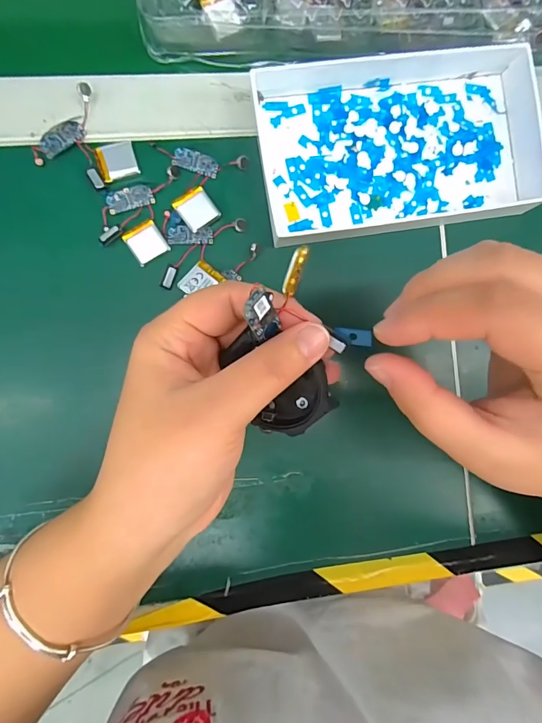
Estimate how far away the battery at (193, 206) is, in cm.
24.6
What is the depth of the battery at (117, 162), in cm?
24.1
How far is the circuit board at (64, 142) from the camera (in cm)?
23.7
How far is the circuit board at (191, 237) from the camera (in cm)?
24.6
